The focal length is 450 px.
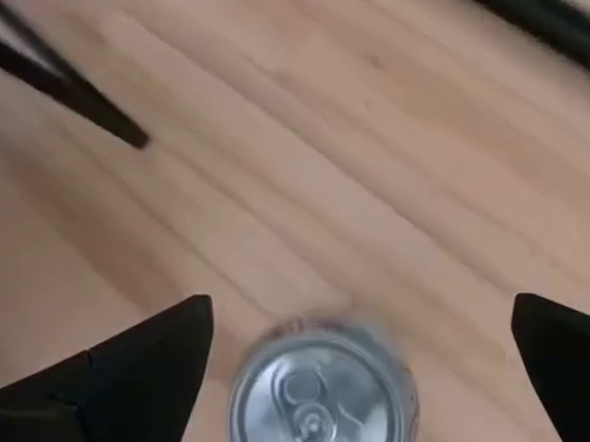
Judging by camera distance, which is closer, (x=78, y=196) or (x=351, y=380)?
(x=351, y=380)

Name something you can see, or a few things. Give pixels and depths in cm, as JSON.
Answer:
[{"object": "silver can", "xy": [321, 405], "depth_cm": 23.6}]

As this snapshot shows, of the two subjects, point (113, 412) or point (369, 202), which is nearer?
point (113, 412)

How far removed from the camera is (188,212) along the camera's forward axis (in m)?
0.284

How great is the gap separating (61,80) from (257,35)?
5.01 inches

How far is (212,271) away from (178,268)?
0.070 feet

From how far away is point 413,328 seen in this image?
24.9 centimetres

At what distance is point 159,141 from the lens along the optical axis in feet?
0.973

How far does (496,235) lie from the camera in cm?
24.8

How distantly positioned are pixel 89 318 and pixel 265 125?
0.164 m

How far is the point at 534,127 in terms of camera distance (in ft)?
0.834

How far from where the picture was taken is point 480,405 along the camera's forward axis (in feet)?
0.773

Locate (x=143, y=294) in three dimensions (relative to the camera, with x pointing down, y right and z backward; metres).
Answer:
(0.046, -0.093, -0.281)

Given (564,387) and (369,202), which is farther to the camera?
(369,202)

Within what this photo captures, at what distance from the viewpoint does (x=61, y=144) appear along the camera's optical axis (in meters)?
0.309

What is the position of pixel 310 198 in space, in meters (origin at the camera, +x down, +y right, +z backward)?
(-0.014, 0.010, -0.272)

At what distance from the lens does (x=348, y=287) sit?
0.851ft

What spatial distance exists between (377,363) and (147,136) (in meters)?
0.202
